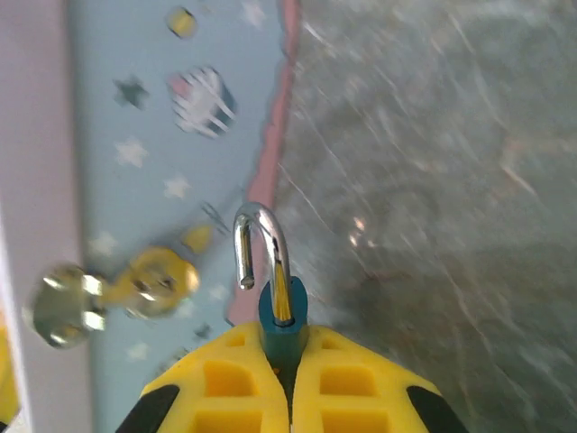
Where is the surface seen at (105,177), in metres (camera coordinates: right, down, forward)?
(-0.043, -0.008, 0.081)

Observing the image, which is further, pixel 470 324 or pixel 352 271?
pixel 352 271

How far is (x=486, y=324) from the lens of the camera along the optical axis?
0.239ft

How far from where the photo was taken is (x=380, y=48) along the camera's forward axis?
8.3cm

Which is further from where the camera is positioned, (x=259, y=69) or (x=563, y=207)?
(x=259, y=69)

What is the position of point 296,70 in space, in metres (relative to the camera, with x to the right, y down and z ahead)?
(0.001, -0.042, 0.105)

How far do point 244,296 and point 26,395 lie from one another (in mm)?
65

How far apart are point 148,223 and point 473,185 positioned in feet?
0.26

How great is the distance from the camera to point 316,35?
0.10m

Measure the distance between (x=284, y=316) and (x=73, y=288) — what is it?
0.171 feet

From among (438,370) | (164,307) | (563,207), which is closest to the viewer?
(563,207)

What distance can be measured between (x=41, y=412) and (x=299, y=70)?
0.383 ft

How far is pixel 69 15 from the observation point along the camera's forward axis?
0.07m

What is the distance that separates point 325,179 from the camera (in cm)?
10.2

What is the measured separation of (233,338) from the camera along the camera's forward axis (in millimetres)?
84

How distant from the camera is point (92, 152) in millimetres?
77

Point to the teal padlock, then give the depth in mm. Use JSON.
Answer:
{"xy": [282, 311], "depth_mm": 76}

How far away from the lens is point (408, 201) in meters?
0.08
